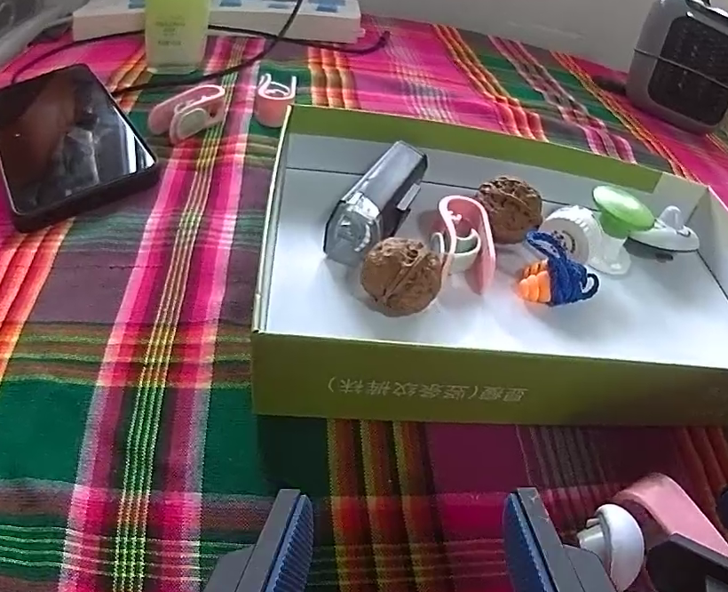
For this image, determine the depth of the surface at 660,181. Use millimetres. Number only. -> 273
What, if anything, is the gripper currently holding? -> The gripper is not holding anything.
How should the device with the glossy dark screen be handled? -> Gently, without pressing on the screen.
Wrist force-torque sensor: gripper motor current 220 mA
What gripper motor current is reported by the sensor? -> 220 mA
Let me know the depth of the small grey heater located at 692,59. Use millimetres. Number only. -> 422
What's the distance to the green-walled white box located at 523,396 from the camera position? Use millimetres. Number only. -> 160
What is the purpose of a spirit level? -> A spirit level is used to check whether a surface is horizontal or vertical.
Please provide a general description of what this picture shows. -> The picture shows a shallow green-sided box containing walnuts and assorted small items on a colourful plaid cloth, with a phone and other objects nearby and two gripper fingers in the foreground.
